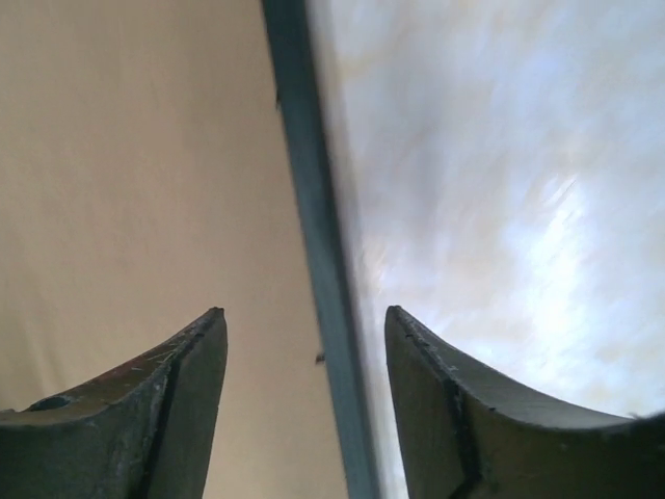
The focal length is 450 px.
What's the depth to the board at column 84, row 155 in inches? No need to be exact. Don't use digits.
ten inches
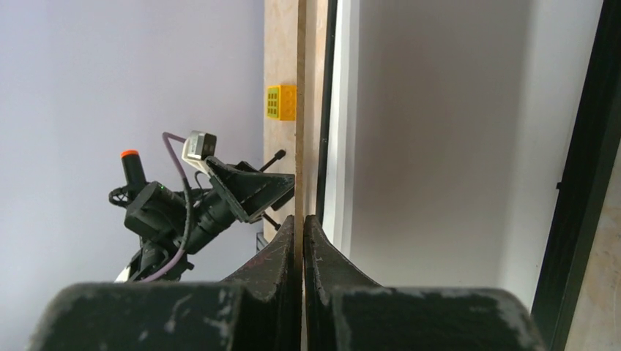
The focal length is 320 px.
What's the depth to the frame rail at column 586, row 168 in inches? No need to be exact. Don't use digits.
seven inches
